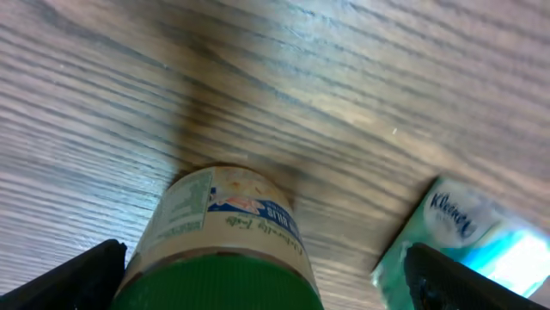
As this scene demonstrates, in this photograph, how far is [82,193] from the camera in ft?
0.416

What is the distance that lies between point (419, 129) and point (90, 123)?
0.150 meters

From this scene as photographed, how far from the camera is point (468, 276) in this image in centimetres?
6.9

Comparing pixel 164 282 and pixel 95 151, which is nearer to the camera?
pixel 164 282

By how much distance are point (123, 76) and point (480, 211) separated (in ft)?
0.521

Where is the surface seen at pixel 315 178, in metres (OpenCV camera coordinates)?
(0.022, 0.012, 0.139)

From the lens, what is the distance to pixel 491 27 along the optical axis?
0.122 metres

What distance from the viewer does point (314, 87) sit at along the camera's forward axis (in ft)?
0.400

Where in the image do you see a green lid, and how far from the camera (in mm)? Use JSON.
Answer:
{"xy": [220, 284], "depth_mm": 67}

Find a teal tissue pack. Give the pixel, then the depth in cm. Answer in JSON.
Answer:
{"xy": [464, 232], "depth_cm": 11.9}

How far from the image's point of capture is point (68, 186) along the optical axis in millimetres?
125

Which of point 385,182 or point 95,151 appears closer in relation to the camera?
point 95,151

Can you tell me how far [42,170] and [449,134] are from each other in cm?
19.1

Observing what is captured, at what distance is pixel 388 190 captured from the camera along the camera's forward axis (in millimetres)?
147

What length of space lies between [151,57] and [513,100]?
16.9cm

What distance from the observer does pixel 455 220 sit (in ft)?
0.409

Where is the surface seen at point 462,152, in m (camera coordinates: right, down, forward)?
(0.099, -0.001, 0.144)

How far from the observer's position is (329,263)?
0.526 ft

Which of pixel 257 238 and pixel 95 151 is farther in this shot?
pixel 95 151
